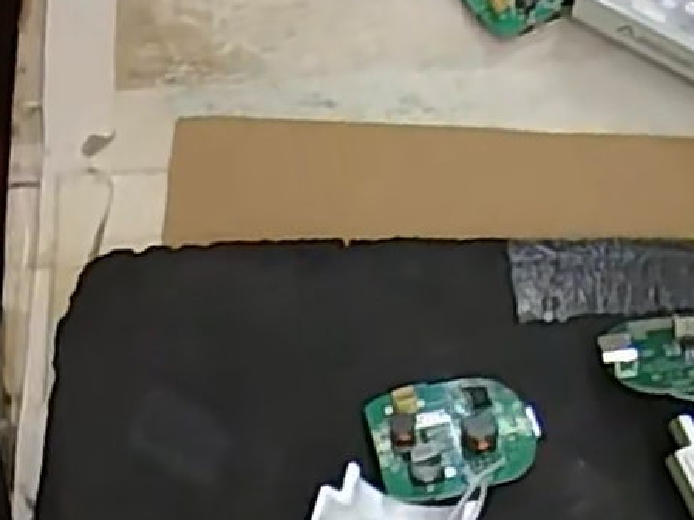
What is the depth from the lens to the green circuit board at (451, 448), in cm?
24.6
